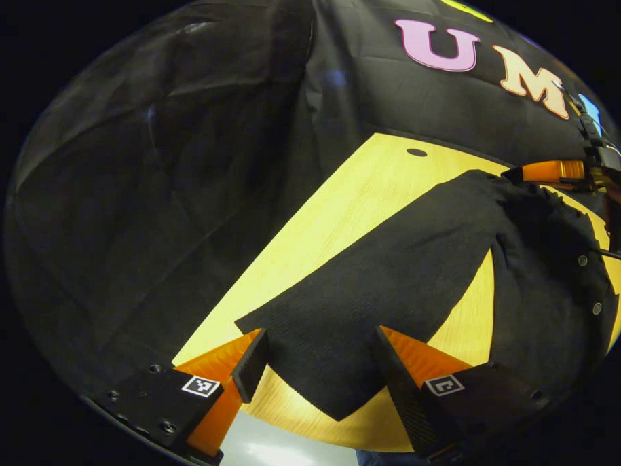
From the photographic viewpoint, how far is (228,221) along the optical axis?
1.557 ft

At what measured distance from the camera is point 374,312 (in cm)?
16.0

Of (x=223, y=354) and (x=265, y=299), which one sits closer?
(x=223, y=354)

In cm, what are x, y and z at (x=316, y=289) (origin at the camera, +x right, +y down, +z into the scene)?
(0.5, 5.6, 18.2)

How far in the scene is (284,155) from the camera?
2.142 ft

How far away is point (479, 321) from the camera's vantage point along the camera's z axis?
0.448 feet

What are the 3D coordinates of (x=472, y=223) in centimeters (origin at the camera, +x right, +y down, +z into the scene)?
(21.7, -1.7, 23.1)

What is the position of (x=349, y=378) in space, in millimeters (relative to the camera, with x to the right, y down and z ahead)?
(26, 117, 118)

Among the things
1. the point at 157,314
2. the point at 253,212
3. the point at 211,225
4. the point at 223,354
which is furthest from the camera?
the point at 253,212

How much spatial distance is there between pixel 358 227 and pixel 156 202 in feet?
1.082

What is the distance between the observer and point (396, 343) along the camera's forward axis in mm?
104

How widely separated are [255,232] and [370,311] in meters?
0.475

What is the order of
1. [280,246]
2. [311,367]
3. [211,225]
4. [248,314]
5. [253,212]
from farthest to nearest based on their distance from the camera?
[253,212] > [211,225] > [280,246] > [248,314] > [311,367]

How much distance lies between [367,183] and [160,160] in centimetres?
35.3

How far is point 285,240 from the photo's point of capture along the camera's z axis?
0.779ft

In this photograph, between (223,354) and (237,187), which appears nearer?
(223,354)

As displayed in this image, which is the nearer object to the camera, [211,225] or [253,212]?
[211,225]

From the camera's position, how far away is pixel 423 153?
0.431 m

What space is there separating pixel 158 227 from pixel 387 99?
2.613 ft

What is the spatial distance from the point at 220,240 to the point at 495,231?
523 mm

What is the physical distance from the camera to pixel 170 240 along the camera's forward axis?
0.339 m

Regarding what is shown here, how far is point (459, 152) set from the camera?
17.88 inches

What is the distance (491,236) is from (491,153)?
58.3 cm
